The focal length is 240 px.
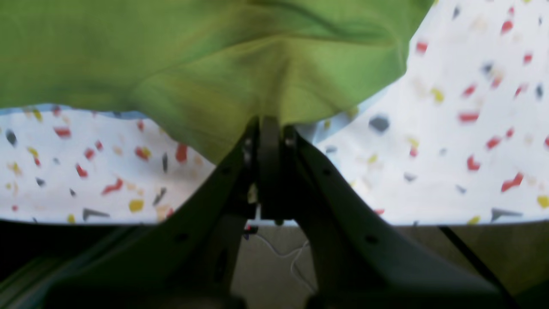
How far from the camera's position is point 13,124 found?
0.634ft

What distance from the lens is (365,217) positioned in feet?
0.212

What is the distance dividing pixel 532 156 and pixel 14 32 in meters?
0.361

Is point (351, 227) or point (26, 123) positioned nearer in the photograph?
point (351, 227)

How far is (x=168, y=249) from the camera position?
53 millimetres

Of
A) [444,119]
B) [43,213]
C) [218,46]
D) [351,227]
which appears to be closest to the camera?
[351,227]

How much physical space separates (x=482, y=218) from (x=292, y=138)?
0.580 feet

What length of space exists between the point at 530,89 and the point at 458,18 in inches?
2.70

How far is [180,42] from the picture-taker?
13.7 cm

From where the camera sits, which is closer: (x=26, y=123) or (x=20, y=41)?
(x=20, y=41)

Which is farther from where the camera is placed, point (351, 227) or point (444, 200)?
point (444, 200)

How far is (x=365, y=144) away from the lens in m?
0.170

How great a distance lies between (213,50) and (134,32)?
5.0cm

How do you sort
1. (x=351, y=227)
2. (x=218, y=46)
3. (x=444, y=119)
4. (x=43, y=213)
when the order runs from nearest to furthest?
1. (x=351, y=227)
2. (x=218, y=46)
3. (x=444, y=119)
4. (x=43, y=213)

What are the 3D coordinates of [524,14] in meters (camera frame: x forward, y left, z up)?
(0.144, -0.157, 0.088)

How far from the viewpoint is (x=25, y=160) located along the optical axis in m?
0.200

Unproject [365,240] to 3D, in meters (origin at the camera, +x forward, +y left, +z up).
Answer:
(0.057, -0.022, -0.021)

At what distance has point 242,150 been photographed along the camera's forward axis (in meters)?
0.094

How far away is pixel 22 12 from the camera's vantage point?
145 mm

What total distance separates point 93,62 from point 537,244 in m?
1.228

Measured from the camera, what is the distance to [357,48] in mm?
122

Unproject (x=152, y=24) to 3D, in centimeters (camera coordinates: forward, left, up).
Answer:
(13.7, 7.2, 7.7)

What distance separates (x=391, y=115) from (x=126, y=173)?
21.0 cm
